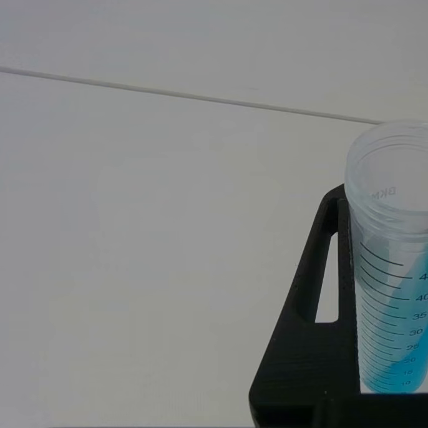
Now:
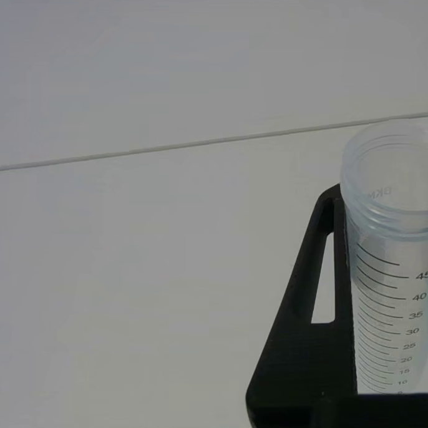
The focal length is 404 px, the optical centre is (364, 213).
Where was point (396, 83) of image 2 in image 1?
[375, 86]
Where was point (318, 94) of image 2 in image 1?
[296, 75]
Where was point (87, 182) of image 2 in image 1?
[13, 98]
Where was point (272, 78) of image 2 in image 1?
[252, 45]
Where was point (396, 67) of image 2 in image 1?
[378, 70]
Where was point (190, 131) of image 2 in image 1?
[150, 75]
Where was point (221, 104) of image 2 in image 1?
[192, 56]
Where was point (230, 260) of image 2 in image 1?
[167, 220]
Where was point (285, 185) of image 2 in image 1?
[243, 157]
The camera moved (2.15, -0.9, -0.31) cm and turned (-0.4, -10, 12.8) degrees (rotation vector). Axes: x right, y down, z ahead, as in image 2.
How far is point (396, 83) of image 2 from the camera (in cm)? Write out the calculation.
Same point in image 1: (375, 86)
Lens distortion: small
With the camera's turn undone = (375, 86) rotated by (0.4, 10, -12.8) degrees = (417, 74)
Parallax in x = 417 - 396 = 21 px
Pixels from centre = 417 - 364 = 53 px
Depth = (focal length * move right - pixels from centre * move ahead) / parallax = (404 * 2.15 - 53 * (-0.31)) / 21 = (868.6 - (-16.43)) / 21 = 885.03 / 21 = 42.1 cm
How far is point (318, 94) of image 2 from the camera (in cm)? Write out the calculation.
Same point in image 1: (296, 75)
Lens distortion: small
With the camera's turn undone = (296, 75) rotated by (0.4, 10, -12.8) degrees = (338, 85)
Parallax in x = 338 - 318 = 20 px
Pixels from centre = 338 - 364 = -26 px
Depth = (focal length * move right - pixels from centre * move ahead) / parallax = (404 * 2.15 - (-26) * (-0.31)) / 20 = (868.6 - 8.06) / 20 = 860.54 / 20 = 43.0 cm
